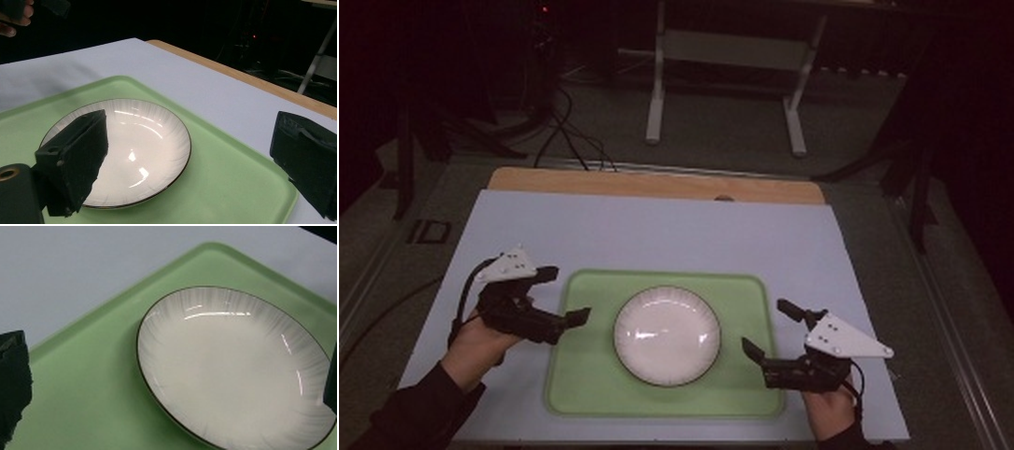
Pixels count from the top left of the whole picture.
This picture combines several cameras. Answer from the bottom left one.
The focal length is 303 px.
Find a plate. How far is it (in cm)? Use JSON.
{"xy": [233, 368], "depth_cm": 29.0}
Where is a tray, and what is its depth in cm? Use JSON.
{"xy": [91, 396], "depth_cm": 25.0}
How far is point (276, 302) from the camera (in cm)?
38.1
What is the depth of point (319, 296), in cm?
38.5
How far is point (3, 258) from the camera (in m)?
0.35
